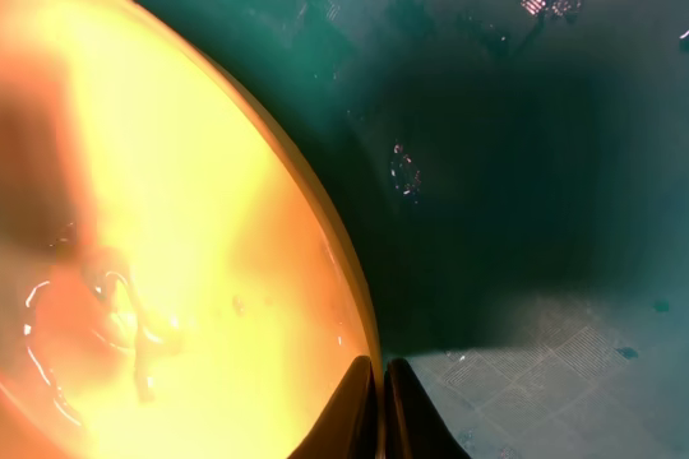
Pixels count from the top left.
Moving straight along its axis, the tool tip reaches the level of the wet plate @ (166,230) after 3.0 cm.
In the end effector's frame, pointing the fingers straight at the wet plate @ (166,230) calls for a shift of 5.8 cm to the left and 2.4 cm up.
